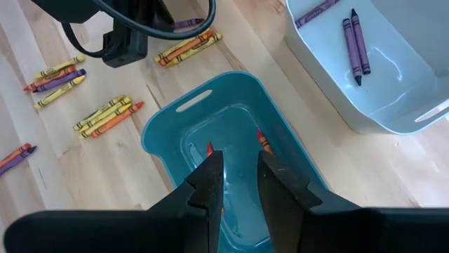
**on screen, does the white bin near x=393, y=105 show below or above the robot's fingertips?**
The white bin near x=393, y=105 appears above the robot's fingertips in the camera image.

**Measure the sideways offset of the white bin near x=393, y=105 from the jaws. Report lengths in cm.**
That's 20.2 cm to the right.

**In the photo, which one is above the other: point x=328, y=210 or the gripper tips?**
In the photo, the gripper tips are above point x=328, y=210.

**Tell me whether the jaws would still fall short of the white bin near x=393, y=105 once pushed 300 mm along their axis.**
Nope.

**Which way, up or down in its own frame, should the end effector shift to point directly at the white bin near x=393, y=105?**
The gripper should go down.

